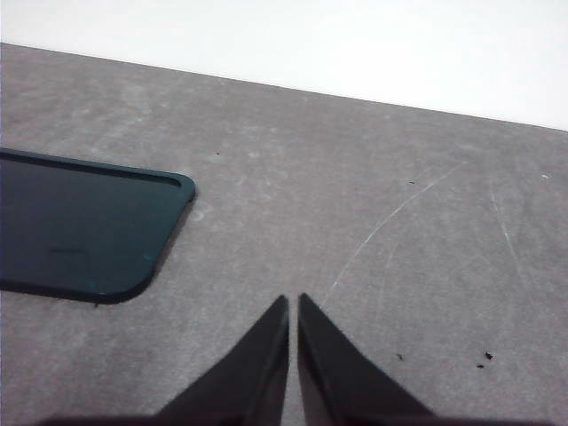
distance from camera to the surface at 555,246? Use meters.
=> 0.386 m.
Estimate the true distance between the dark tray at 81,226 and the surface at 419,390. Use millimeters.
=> 265 mm.
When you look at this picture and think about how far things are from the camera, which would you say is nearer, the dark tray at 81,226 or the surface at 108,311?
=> The surface at 108,311.
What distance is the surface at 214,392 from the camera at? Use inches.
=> 2.9 in.
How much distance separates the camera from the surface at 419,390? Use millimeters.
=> 235 mm.
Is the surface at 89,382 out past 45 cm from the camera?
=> No.
